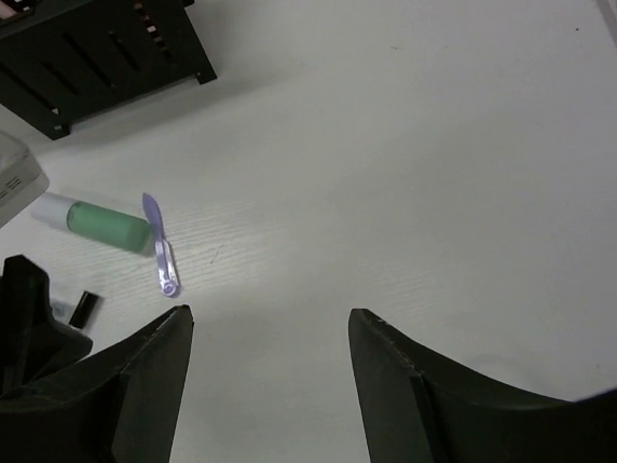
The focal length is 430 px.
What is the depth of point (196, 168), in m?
0.409
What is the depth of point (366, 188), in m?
0.376
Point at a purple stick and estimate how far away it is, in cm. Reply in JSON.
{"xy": [161, 254], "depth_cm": 39.5}
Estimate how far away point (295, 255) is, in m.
0.374
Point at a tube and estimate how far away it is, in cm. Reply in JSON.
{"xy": [111, 226], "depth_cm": 38.0}
